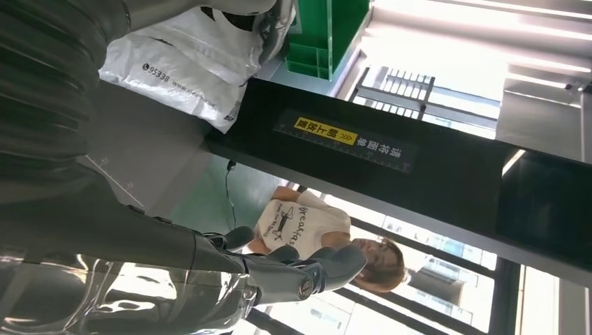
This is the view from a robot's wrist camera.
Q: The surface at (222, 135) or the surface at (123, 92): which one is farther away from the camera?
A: The surface at (222, 135) sits farther back.
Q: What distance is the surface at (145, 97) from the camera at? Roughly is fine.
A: Close to 35 cm.
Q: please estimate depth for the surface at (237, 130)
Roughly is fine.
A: Depth: 47 cm.
